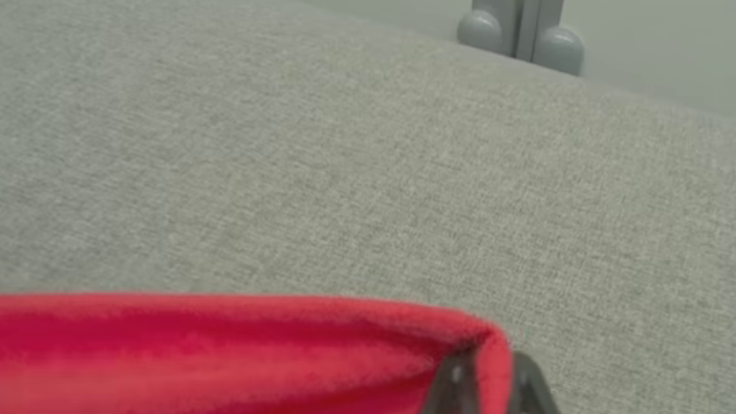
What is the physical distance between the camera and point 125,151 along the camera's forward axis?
23.1 centimetres

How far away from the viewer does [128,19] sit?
303 mm

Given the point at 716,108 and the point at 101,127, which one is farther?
the point at 716,108

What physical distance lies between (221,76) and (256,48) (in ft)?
0.082

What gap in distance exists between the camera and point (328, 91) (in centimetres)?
25.9

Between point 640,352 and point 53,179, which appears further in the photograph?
point 53,179

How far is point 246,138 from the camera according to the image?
23.6 cm

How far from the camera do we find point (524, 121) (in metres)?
0.251

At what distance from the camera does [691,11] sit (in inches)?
20.04

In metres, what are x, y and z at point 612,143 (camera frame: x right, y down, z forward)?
(0.089, -0.023, 0.242)

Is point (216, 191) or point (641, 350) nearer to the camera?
point (641, 350)

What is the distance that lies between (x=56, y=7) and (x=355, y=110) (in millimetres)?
145

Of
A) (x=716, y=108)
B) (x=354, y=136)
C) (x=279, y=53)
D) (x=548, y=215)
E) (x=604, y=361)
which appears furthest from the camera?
(x=716, y=108)

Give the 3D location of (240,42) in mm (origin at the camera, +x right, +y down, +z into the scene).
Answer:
(-48, -63, 289)

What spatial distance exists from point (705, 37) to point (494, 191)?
0.393 metres

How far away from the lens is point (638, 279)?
18.5 cm

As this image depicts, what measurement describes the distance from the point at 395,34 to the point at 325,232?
12.8cm

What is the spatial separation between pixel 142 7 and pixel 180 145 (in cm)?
10.6

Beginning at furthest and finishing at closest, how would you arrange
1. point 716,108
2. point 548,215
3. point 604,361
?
1. point 716,108
2. point 548,215
3. point 604,361

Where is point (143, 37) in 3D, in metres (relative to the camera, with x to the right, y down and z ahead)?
(-0.085, -0.064, 0.290)

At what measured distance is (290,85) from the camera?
263 millimetres

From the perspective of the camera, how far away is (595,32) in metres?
0.556
